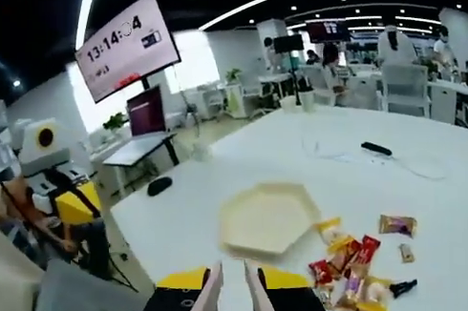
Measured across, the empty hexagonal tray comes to 223 millimeters.
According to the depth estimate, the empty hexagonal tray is 428 millimeters from the camera.
